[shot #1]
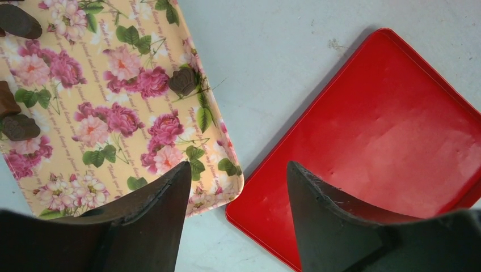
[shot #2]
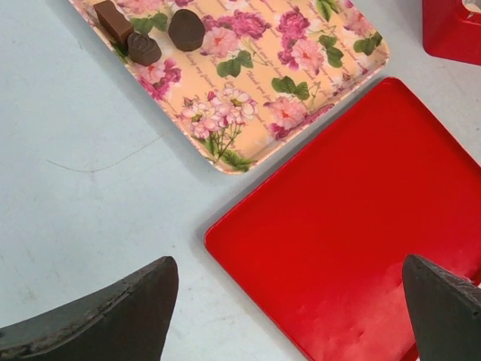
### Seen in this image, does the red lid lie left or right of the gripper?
Right.

